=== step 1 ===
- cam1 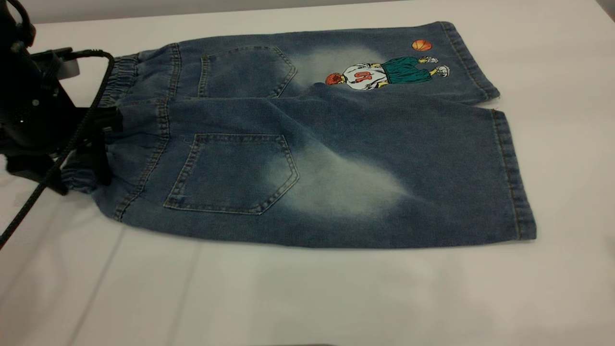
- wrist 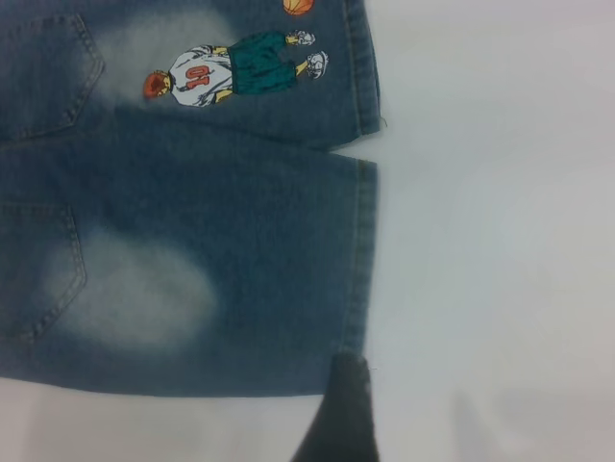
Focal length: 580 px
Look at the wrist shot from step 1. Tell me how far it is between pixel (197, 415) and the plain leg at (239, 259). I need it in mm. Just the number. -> 125
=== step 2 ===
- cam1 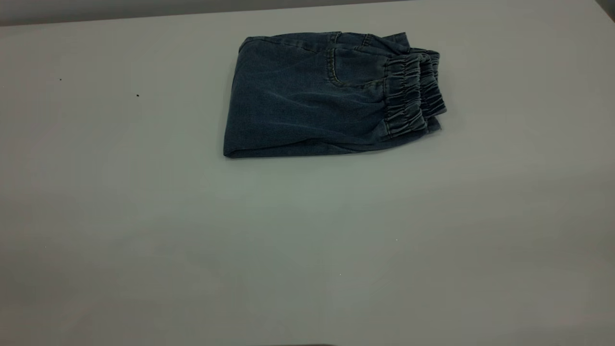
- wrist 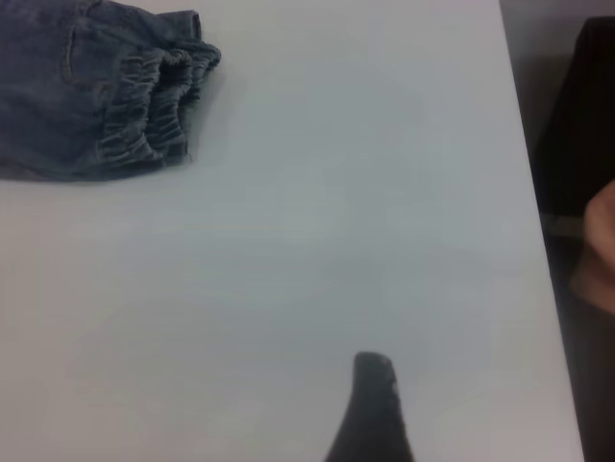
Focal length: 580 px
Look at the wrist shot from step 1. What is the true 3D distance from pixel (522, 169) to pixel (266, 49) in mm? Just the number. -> 244
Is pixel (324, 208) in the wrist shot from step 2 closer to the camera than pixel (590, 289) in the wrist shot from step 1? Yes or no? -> No
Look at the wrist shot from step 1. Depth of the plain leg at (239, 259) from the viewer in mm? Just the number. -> 477
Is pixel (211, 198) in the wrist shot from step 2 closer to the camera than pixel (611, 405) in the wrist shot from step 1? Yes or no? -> No
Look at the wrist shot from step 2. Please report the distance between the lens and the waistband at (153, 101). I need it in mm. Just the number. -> 496
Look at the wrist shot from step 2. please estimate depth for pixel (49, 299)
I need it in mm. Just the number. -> 445
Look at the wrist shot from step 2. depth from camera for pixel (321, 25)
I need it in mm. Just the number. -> 634
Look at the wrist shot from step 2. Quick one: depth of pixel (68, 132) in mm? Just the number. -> 501
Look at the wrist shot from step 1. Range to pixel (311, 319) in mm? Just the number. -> 454
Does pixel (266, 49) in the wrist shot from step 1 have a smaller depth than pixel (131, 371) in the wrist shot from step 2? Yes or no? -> No
